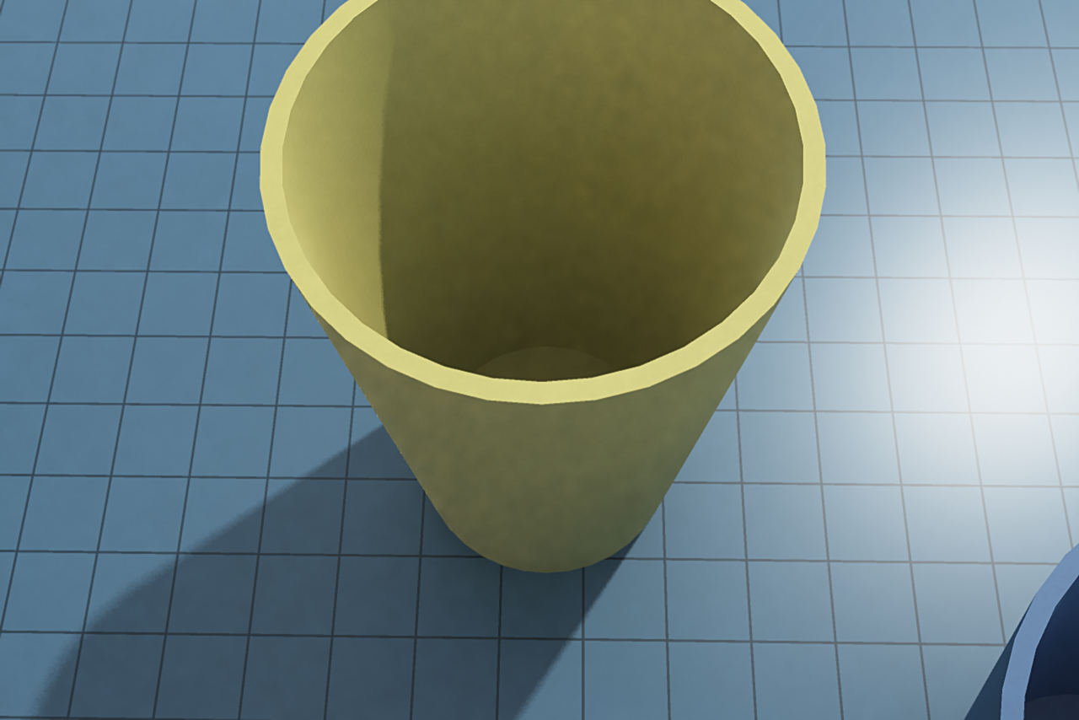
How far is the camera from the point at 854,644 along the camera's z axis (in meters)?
0.251

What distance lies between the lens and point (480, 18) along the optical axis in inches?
7.63

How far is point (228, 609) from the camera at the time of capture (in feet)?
0.839

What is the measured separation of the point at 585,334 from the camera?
0.886 ft

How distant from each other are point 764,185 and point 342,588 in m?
0.127

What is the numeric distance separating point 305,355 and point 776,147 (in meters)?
0.138

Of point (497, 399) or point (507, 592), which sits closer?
point (497, 399)

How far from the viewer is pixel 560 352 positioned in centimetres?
27.6

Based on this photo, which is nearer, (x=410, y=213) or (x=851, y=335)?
(x=410, y=213)

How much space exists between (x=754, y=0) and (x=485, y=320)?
12.7 centimetres

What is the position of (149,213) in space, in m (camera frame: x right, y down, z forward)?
(-0.094, -0.035, 0.299)

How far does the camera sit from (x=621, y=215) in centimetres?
23.2

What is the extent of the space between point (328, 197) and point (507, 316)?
81 millimetres

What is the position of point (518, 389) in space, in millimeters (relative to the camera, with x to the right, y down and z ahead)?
(-3, 4, 153)

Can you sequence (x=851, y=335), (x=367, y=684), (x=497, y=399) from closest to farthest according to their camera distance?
1. (x=497, y=399)
2. (x=367, y=684)
3. (x=851, y=335)

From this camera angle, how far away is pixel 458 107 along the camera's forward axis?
0.208m

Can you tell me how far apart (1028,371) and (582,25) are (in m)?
0.143

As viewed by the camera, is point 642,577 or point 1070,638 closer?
point 1070,638

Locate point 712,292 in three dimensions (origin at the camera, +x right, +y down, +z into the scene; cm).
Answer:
(3.0, -1.2, 21.7)

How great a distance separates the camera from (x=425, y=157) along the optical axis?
8.36 inches

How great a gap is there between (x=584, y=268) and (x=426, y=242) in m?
0.037

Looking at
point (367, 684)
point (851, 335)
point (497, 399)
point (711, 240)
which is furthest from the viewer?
point (851, 335)

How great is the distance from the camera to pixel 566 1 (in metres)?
0.192
